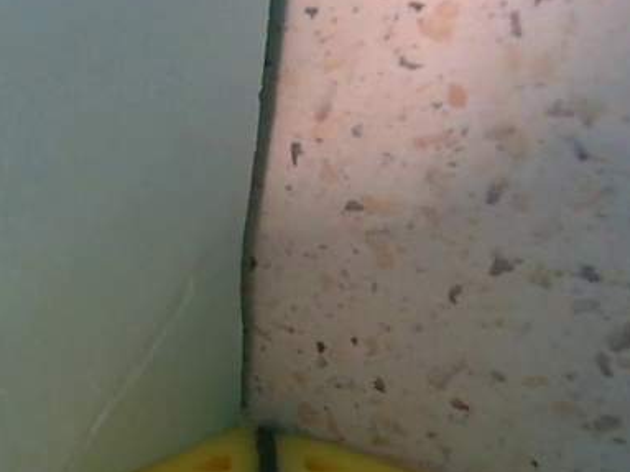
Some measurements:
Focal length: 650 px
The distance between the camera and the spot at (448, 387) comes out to 7.3 centimeters.
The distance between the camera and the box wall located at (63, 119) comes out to 5.2 centimeters.
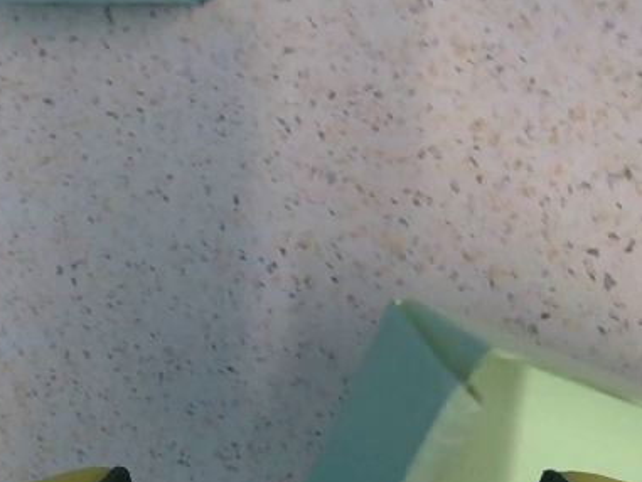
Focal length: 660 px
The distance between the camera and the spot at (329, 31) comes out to 22.3 centimeters.
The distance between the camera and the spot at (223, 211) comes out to 24.7 centimeters.
